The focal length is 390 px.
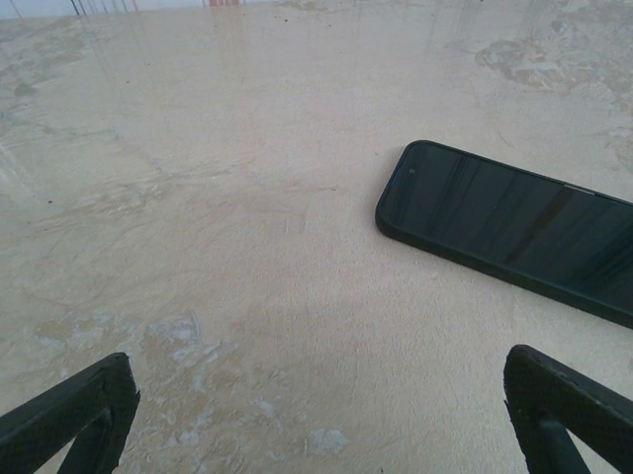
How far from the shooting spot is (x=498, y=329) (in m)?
0.172

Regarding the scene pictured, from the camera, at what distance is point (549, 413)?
2.99 inches

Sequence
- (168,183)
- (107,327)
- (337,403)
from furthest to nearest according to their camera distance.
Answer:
(168,183)
(107,327)
(337,403)

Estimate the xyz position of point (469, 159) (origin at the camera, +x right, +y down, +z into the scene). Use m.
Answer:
(0.093, -0.045, 0.229)

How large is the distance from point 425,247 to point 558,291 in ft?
0.207

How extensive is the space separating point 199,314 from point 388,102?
200 mm

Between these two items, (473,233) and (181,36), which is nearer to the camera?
(473,233)

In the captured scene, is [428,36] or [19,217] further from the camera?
[428,36]

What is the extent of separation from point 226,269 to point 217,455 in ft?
0.271

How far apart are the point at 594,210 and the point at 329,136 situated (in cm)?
15.8

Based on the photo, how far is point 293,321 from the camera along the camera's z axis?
17.5 cm

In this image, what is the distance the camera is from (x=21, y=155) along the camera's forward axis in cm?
24.6

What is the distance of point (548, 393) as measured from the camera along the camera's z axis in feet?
0.250

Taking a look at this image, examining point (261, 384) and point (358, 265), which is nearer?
point (261, 384)

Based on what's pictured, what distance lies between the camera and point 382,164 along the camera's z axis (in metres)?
0.239

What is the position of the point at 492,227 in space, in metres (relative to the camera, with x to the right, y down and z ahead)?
(0.094, -0.004, 0.200)

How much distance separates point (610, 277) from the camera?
7.13 inches

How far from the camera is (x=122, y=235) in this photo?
8.10 inches

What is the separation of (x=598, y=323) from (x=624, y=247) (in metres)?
0.047

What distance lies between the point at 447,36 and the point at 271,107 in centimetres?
18.7

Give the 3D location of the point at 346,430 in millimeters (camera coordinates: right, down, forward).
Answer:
(13, 75, 147)

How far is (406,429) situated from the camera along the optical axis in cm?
14.7

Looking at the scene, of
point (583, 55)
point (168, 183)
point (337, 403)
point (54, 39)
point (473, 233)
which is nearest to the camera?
point (337, 403)
